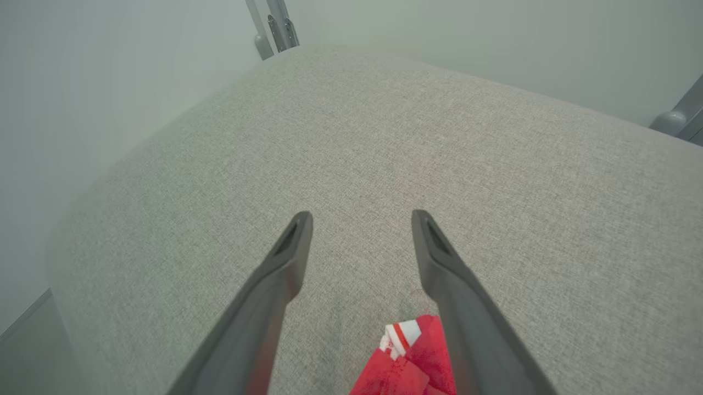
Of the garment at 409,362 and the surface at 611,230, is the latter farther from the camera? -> yes
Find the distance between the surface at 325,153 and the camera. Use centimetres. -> about 27.0 cm
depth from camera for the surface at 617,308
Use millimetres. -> about 155 mm
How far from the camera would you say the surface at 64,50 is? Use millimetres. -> about 466 mm
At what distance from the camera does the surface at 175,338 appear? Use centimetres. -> about 19.9 cm
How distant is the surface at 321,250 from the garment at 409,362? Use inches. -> about 4.0 in
